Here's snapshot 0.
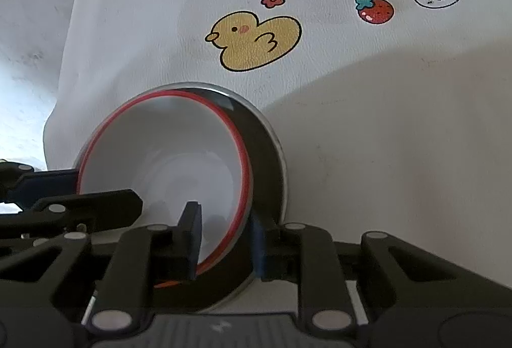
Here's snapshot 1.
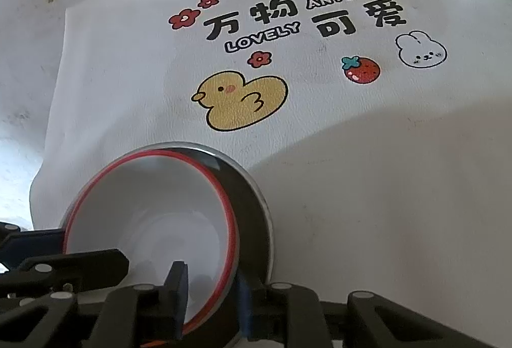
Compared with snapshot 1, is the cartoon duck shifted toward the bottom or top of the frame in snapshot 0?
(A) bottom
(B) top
B
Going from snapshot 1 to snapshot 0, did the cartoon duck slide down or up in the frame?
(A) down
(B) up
B
